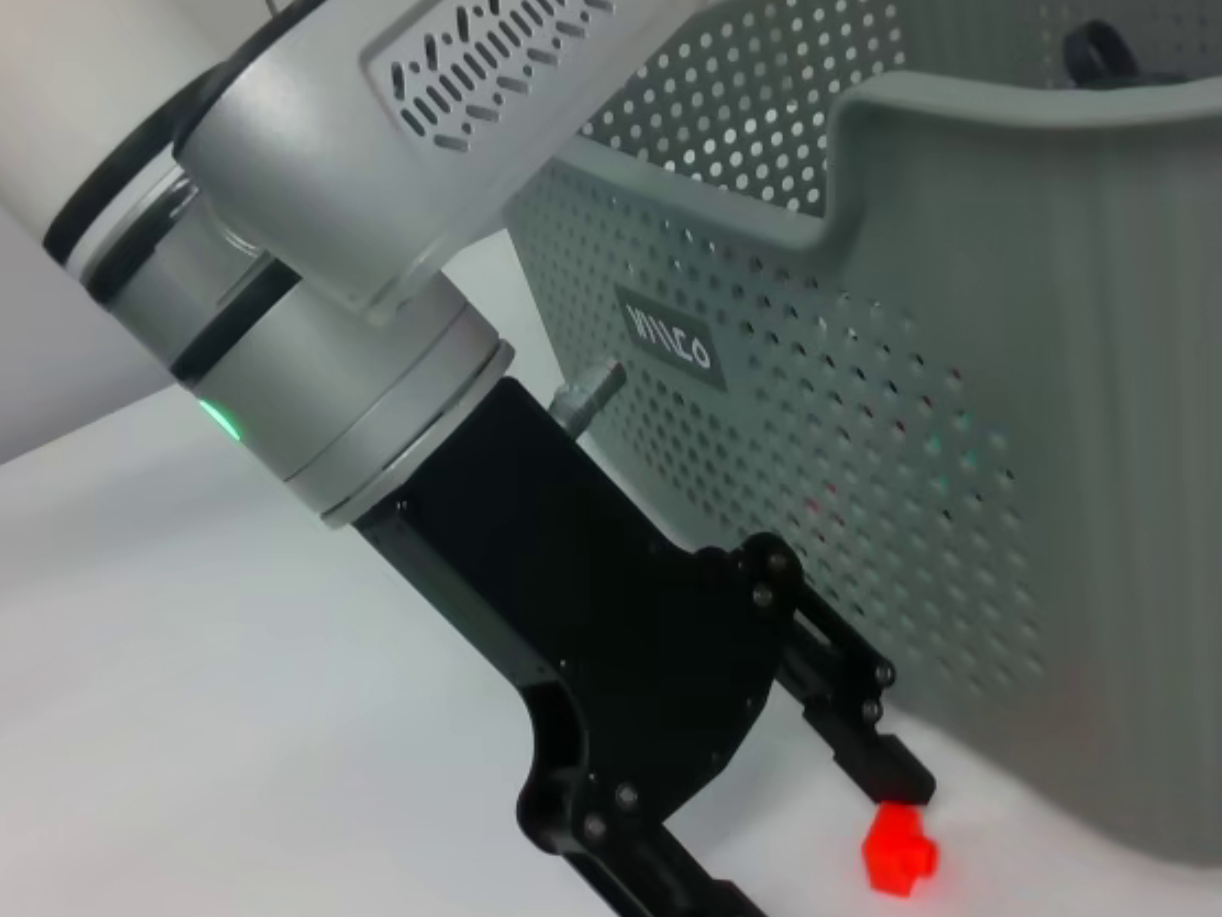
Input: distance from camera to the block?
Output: Somewhere near 31.9 centimeters.
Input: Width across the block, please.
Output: I'd put it at 1.7 centimeters.
